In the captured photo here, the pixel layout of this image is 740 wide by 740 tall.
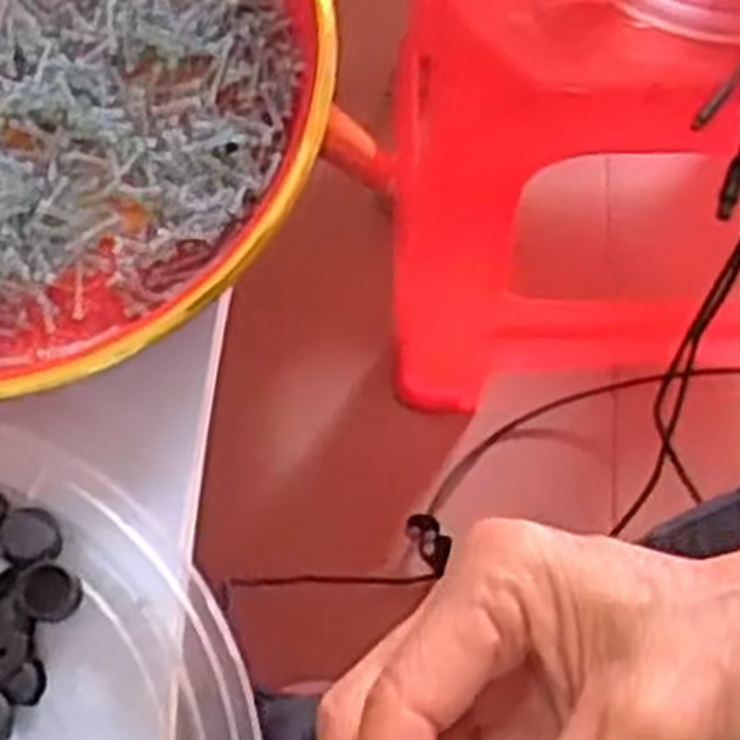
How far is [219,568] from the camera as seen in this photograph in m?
1.042

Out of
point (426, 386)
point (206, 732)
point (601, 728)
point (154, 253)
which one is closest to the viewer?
point (601, 728)

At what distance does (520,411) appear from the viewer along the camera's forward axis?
108.7cm

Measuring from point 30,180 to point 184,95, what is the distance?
57 mm

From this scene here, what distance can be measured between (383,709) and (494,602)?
31 mm

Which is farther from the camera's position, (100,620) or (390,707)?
(100,620)

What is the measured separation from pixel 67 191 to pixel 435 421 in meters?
0.759

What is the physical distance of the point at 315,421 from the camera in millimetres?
1140

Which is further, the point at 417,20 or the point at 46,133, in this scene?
the point at 417,20

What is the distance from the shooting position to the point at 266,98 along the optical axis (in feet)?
1.357

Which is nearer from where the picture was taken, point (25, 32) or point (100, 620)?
point (100, 620)

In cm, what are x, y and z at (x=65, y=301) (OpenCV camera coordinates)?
(-9.6, -2.2, 40.7)

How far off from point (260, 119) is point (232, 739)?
19.3 cm

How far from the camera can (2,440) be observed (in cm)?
38.0

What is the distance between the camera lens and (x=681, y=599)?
0.267 m

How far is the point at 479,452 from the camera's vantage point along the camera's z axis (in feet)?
3.569

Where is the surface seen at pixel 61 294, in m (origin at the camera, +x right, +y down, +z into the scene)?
(-0.097, -0.024, 0.407)

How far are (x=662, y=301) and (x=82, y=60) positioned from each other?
0.595m

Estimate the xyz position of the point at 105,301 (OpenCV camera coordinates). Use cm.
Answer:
(-8.3, -2.2, 40.4)

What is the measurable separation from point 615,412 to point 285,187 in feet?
2.450

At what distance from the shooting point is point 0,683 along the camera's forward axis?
1.197 feet

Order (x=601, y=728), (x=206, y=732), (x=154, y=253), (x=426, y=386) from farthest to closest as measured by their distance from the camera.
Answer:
(x=426, y=386), (x=154, y=253), (x=206, y=732), (x=601, y=728)

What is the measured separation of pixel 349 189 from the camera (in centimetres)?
112.6
